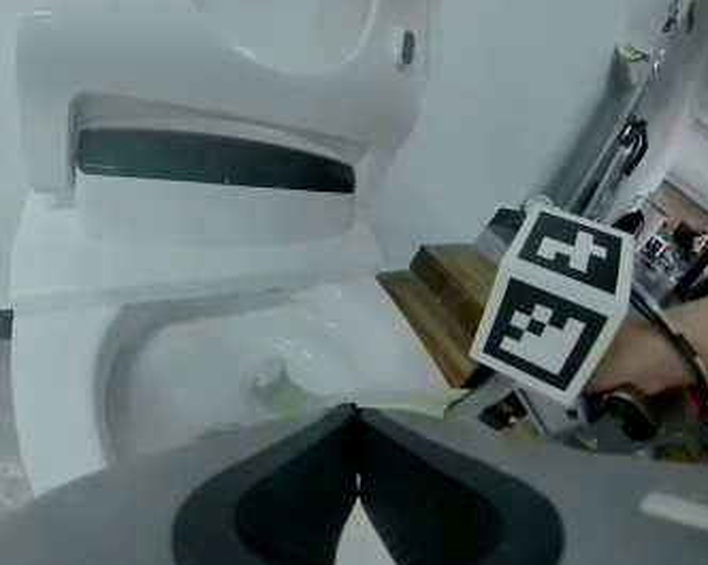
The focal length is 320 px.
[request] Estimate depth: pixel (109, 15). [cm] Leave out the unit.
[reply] 14
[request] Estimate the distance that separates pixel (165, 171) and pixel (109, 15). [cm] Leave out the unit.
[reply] 13
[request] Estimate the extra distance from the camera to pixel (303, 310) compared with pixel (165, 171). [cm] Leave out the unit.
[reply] 19
